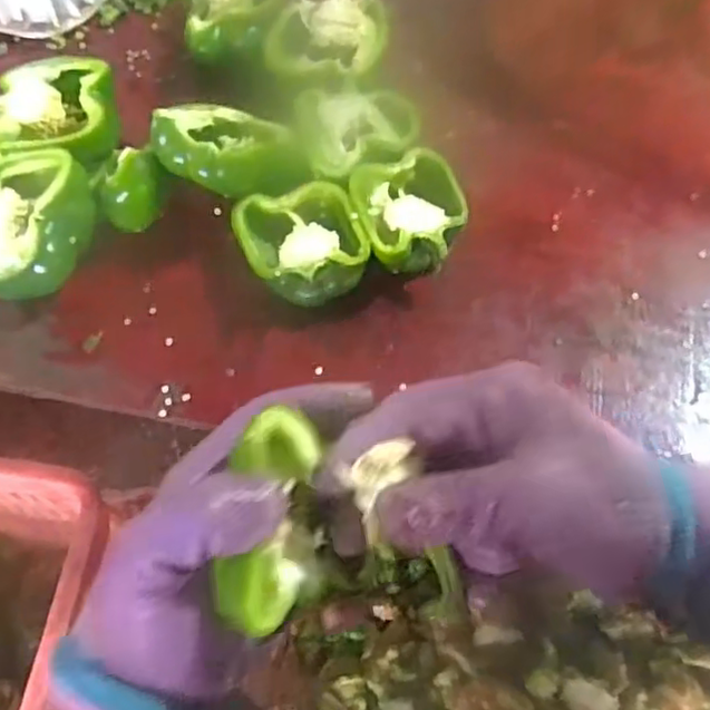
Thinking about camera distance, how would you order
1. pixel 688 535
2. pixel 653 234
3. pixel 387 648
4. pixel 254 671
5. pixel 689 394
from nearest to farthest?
pixel 688 535 → pixel 254 671 → pixel 689 394 → pixel 653 234 → pixel 387 648

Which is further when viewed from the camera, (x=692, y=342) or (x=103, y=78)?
(x=103, y=78)

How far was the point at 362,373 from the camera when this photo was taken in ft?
1.38

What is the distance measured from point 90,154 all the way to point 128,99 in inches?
4.59

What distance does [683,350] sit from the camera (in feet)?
1.38

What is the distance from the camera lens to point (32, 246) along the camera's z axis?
1.349ft

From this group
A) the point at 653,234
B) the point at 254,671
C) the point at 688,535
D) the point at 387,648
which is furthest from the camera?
the point at 387,648

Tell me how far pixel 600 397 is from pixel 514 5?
32.0cm

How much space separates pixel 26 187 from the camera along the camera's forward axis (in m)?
0.46

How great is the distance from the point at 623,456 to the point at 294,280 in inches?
9.10

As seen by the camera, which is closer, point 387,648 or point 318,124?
point 318,124

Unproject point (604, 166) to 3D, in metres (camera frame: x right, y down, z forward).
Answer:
(0.166, -0.126, 0.482)

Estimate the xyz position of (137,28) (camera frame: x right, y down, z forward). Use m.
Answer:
(-0.184, -0.277, 0.604)

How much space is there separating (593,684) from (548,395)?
15.09 inches

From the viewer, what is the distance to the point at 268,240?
0.43m

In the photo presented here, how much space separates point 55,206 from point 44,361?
0.301 feet

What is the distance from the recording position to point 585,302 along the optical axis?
0.44m

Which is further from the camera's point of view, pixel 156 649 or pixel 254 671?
pixel 254 671

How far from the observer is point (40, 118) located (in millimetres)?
479

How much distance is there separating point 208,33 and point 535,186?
0.875 feet

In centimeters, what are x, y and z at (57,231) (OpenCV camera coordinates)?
(-17.6, -7.3, 42.4)

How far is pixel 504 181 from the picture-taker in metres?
0.49

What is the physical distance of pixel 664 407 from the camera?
0.40 meters
